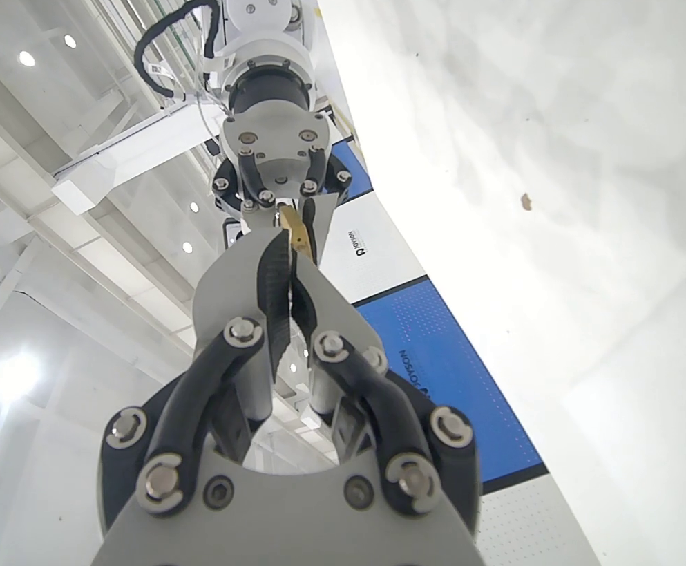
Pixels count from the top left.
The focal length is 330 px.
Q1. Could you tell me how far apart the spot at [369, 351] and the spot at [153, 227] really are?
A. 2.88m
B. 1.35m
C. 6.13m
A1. C

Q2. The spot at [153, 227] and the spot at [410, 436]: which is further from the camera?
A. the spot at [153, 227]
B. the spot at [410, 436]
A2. A

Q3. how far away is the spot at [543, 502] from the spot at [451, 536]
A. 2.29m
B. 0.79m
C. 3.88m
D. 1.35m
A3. A

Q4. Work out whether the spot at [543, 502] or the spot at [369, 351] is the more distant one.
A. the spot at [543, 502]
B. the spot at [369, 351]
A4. A

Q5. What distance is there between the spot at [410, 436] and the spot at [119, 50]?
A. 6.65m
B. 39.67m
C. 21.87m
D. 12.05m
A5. A

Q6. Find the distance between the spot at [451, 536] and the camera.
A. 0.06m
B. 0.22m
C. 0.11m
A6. A

